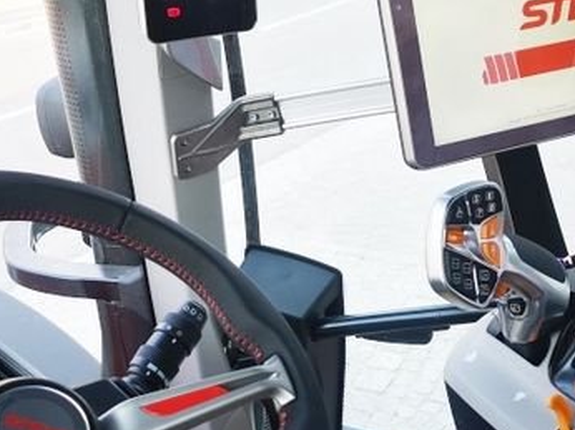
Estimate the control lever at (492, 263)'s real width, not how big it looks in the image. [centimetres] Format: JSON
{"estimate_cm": 8.5}

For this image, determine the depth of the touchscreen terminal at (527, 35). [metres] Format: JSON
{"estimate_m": 1.290}

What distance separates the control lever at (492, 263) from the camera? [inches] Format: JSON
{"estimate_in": 46.1}

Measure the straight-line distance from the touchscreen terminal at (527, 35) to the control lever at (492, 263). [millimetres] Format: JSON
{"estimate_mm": 251}

